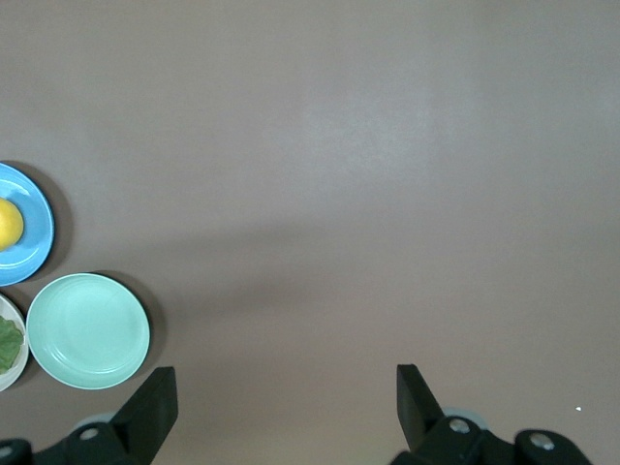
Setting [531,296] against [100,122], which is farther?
[531,296]

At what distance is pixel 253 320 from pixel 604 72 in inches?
26.37

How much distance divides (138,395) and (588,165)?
696mm

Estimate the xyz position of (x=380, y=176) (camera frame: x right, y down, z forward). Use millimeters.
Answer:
(106, -90, 588)

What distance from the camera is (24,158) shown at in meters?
0.581

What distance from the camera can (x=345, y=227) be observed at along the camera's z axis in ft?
1.961

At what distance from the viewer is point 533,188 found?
59.1 centimetres

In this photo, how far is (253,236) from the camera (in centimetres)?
59.9

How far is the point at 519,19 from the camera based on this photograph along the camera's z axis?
0.557 m

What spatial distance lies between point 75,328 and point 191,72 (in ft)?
1.481

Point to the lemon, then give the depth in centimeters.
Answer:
[8, 223], 54.5 centimeters

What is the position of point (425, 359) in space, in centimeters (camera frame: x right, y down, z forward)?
(19.0, 21.2, 62.8)

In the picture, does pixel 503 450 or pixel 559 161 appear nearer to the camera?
pixel 503 450

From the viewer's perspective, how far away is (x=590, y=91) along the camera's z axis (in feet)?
1.873

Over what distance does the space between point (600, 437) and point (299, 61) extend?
0.808 m

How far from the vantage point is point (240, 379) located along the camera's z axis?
63.1 centimetres

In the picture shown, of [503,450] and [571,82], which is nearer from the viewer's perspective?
[503,450]

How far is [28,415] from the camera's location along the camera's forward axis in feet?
2.095
